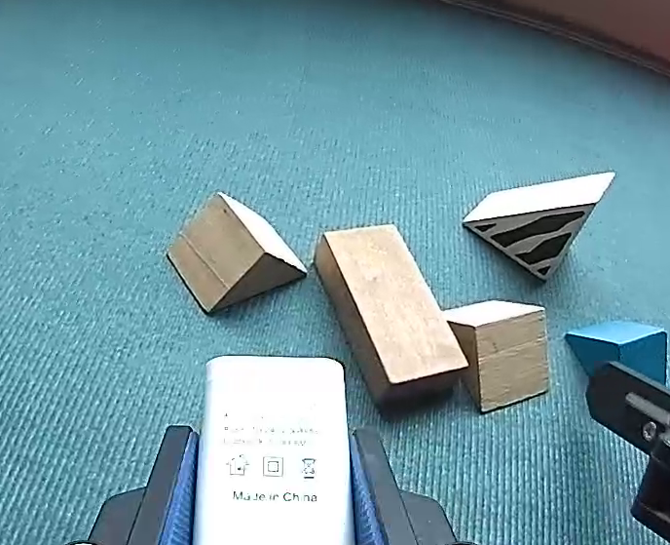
Estimate the camera's range to pixel <413, 465>.
A. 35 cm
B. 16 cm
Answer:
B
If you measured from the camera, would the white plug charger at <277, 464> or pixel <340, 208> be closer?
A. pixel <340, 208>
B. the white plug charger at <277, 464>
Answer:
B
what is distance of pixel <73, 394> to the camera
A. 15 cm
B. 8 cm
Answer:
A
Estimate how far from the lens pixel <57, 418> is.
A. 15 cm
B. 10 cm
Answer:
A
depth from camera for pixel <63, 135>
A. 11 cm
B. 5 cm
C. 23 cm
D. 47 cm
Answer:
C
What's the camera depth reading for pixel <426, 120>?
A. 63 cm
B. 139 cm
C. 29 cm
Answer:
C
How far apart, point to point, are the white plug charger at <277, 464> and pixel <57, 418>?
A. 4 cm
B. 8 cm
Answer:
B
